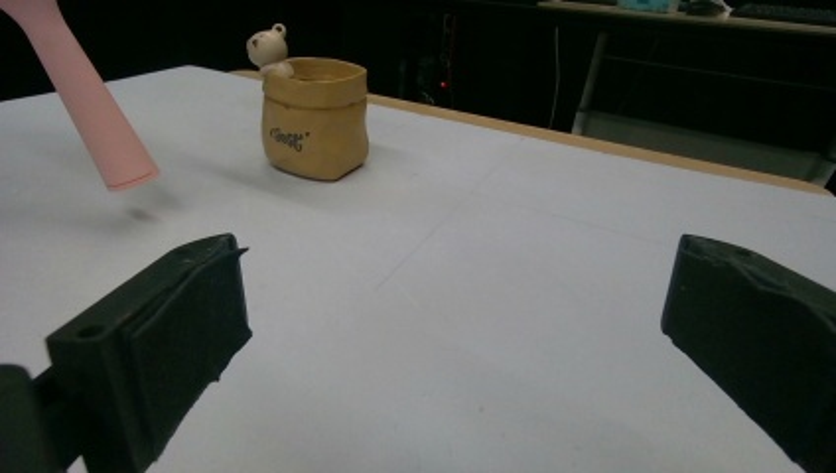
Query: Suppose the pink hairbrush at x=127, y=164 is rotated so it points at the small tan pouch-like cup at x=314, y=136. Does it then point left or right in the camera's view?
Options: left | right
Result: right
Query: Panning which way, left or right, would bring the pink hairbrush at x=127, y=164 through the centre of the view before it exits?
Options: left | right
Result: left
